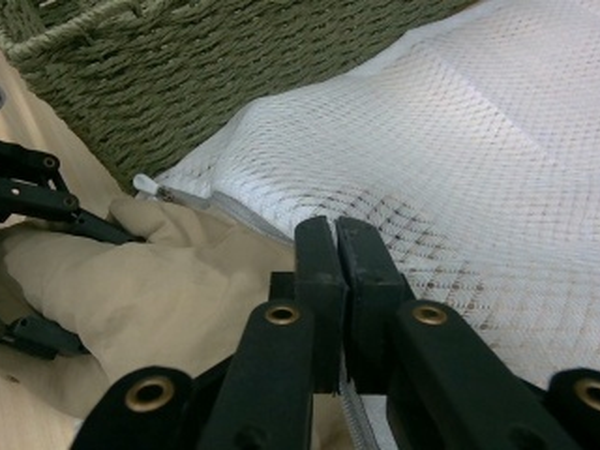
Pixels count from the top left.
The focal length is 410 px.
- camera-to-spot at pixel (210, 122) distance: 26.7 centimeters.
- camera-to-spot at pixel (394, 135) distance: 27.4 centimeters.
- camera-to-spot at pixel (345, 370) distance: 8.4 centimeters.
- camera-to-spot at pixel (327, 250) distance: 9.0 centimeters.
